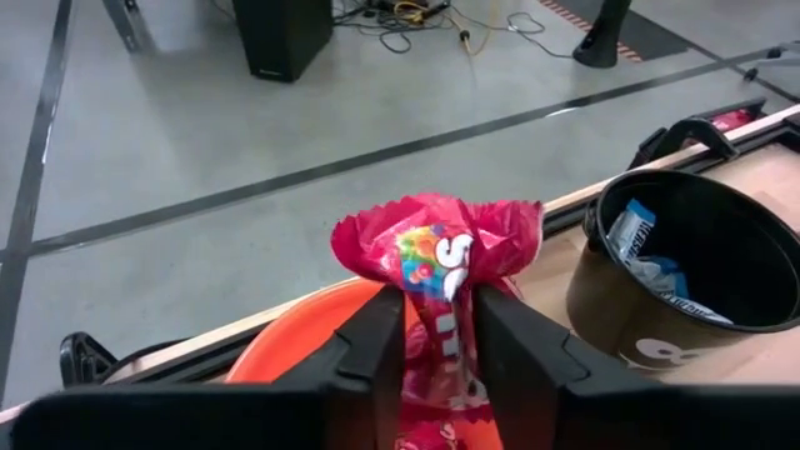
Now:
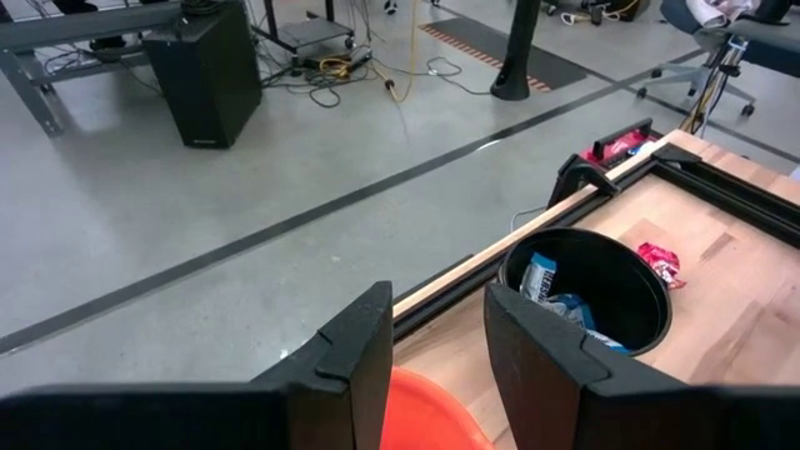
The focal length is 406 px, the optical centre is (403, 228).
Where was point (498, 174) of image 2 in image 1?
[567, 144]
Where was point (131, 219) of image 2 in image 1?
[193, 140]
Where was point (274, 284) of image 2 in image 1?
[320, 222]
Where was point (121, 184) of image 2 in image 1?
[188, 105]
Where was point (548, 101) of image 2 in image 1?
[636, 73]
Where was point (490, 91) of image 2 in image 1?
[573, 55]
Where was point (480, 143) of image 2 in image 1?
[552, 109]
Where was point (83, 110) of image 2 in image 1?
[161, 29]
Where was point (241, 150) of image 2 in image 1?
[305, 86]
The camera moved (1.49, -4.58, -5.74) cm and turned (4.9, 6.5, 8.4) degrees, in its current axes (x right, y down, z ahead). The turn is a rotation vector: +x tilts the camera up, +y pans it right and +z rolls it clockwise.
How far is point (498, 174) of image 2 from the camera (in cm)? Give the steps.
Match in image 1: (567, 144)
Lens distortion: small
Without the rotation = (567, 144) rotated by (-4.9, -6.5, -8.4) degrees = (503, 163)
Disparity in y = 163 - 174 = -11 px
Pixels from centre = 163 - 228 = -65 px
Depth = (focal length × move down - pixels from centre × move ahead) / disparity = (406 × (-4.58) - (-65) × (-5.74)) / (-11) = (-1859.48 - 373.1) / (-11) = -2232.58 / (-11) = 203.0 cm
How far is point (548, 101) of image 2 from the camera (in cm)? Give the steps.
Match in image 1: (636, 73)
Lens distortion: small
Without the rotation = (636, 73) rotated by (-4.9, -6.5, -8.4) degrees = (552, 92)
Disparity in y = 92 - 101 = -9 px, too small to triangulate
Depth by eye ≈ 260.5 cm
